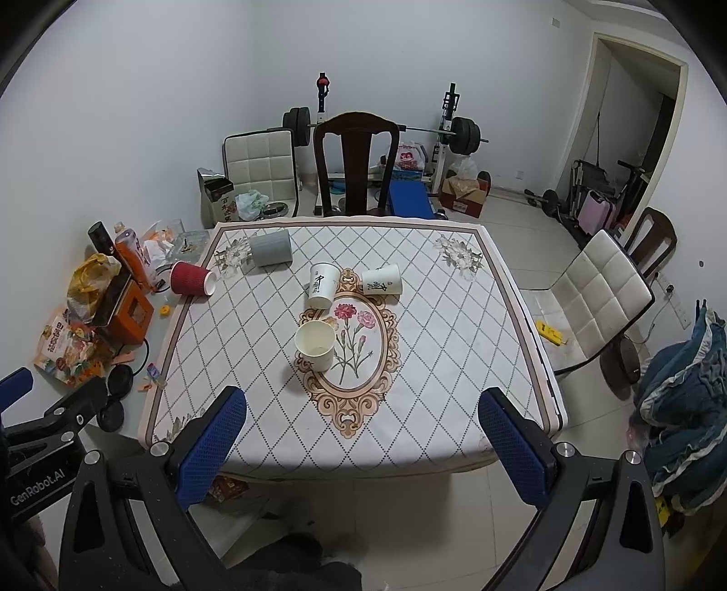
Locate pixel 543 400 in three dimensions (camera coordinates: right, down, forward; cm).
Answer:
(40.8, 20.6, 50.8)

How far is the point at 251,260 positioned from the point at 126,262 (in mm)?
380

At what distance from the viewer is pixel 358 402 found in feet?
1.674

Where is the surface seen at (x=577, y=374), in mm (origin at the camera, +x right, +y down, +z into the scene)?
(1294, 396, 1281)

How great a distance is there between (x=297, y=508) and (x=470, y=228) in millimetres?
1245

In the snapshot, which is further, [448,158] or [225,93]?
[448,158]

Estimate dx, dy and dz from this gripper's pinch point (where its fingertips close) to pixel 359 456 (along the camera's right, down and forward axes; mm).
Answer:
(-4, 223, 315)

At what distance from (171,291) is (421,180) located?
2134mm

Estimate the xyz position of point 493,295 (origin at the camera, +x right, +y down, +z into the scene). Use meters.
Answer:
(0.354, -0.035, 0.693)

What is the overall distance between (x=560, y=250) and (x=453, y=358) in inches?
92.37

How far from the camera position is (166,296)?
651 millimetres

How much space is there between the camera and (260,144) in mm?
1278

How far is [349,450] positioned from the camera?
45.1cm

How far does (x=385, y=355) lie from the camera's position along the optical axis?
1.887ft

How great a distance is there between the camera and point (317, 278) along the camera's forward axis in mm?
618

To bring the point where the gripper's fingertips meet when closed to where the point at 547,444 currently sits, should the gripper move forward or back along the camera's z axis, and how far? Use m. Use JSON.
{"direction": "back", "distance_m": 0.060}

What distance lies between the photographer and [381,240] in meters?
0.806

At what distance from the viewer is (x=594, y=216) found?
6.381ft

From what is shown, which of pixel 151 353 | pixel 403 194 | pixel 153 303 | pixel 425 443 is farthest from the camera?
pixel 403 194

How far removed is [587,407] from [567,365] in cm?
63.7

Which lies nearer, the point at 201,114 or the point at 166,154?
the point at 166,154

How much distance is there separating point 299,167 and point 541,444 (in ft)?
8.864

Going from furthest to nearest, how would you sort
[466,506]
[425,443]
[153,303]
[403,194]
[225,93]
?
[403,194], [225,93], [466,506], [153,303], [425,443]

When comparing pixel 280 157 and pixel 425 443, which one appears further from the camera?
pixel 280 157

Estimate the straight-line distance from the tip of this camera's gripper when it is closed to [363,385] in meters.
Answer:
0.418

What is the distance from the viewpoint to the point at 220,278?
69.1 centimetres

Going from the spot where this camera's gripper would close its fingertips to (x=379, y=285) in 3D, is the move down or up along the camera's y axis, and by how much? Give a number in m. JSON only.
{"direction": "up", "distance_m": 0.088}
